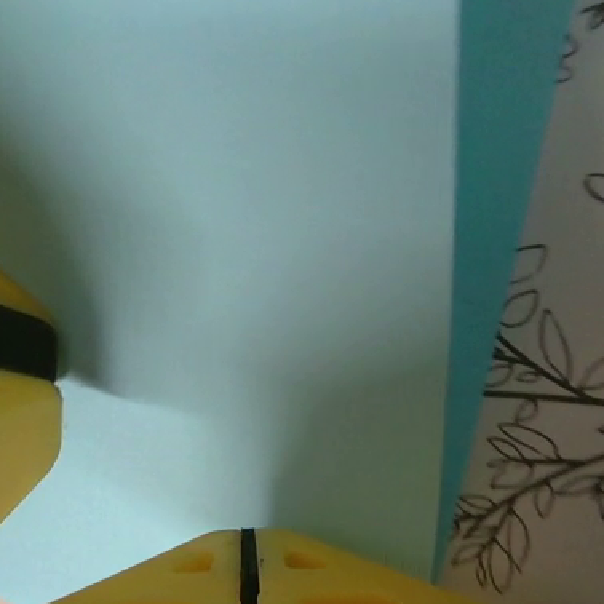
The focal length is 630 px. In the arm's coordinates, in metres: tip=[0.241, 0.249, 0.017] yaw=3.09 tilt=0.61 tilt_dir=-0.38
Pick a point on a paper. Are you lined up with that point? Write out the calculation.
Paper: at (195, 136)
Going straight down, the gripper lands at: (267, 540)
Error right in the picture ≈ -0.010 m
Error up in the picture ≈ 0.061 m
Picture right, in the arm's axes = (cos(yaw), sin(yaw)) = (cos(3.09), sin(3.09)) = (-0.999, 0.052)
Picture up, in the arm's axes = (-sin(yaw), cos(yaw)) = (-0.052, -0.999)
Move = error right × picture right + error up × picture up = -0.010 × (-0.999, 0.052) + 0.061 × (-0.052, -0.999) = (0.007, -0.061) m
Goal = tip + move = (0.241, 0.249) + (0.007, -0.061) = (0.248, 0.188) m
Distance to move = √(0.007² + (-0.061)²) = 0.061 m
Lined up (within 0.02 m)? 0.061 ≥ 0.02, so no
